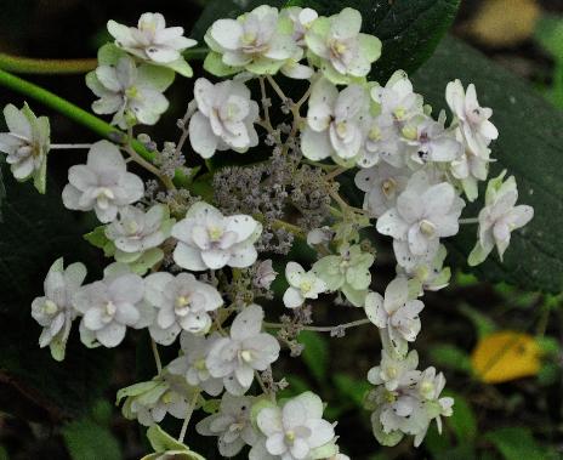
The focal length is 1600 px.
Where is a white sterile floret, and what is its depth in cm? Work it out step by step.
Location: (57, 306)
Edge pixels: (52, 356), (62, 259)
Size in pixels = √((62 − 52)² + (356 − 259)²) = 98 px
Real size ≈ 2.7 cm
Depth = focal length × real size / size in pixels = 1600 × 2.7 / 98 = 44.1 cm
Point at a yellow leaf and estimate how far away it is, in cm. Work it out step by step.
Location: (506, 357)
Edge pixels: (471, 363), (540, 351)
Size in pixels = √((540 − 471)² + (363 − 351)²) = 70 px
Real size ≈ 3.0 cm
Depth = focal length × real size / size in pixels = 1600 × 3.0 / 70 = 68.6 cm
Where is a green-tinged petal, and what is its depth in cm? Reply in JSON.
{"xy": [155, 77], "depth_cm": 42.6}
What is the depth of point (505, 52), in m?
0.861
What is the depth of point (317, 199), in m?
0.441
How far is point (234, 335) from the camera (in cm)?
42.6
